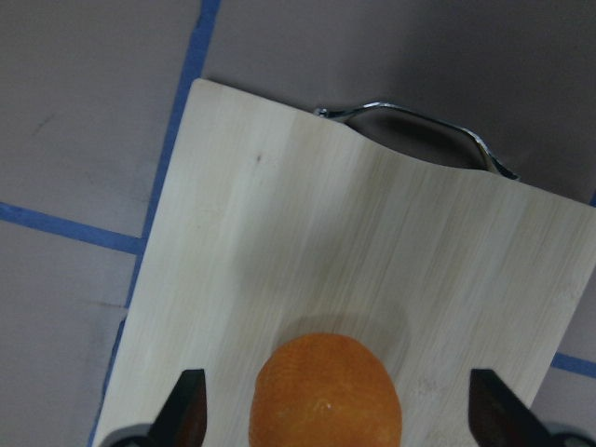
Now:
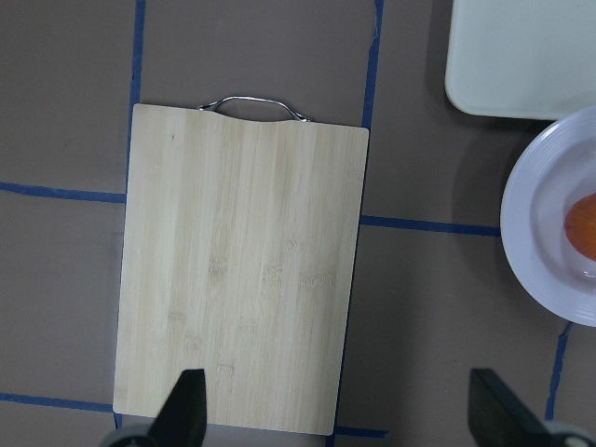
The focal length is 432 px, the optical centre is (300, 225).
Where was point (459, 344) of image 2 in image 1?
out of view
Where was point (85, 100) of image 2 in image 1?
[93, 43]
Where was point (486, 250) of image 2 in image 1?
out of view
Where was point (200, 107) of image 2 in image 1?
[322, 112]
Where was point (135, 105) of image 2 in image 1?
[197, 81]
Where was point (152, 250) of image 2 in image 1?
[175, 355]
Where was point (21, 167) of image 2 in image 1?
out of view
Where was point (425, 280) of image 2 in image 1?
out of view
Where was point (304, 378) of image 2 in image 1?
out of view
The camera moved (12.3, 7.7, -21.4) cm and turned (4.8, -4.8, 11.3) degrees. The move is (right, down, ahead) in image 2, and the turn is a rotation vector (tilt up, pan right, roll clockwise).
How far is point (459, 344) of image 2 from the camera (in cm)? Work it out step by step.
Match in image 1: out of view, so can't triangulate
Estimated depth: about 47.1 cm
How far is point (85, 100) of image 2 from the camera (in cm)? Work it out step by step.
Match in image 1: (93, 43)
Lens distortion: small
Corrected for the turn = (93, 43) rotated by (-4.8, 4.8, -11.3) degrees = (115, 127)
Disparity in x = 115 - 85 = 30 px
Pixels from centre = 115 - 300 = -185 px
Depth = (focal length * move right - pixels from centre * move ahead) / disparity = (432 * 12.3 - (-185) * (-21.4)) / 30 = (5313.6 - 3959) / 30 = 1354.6 / 30 = 45.2 cm
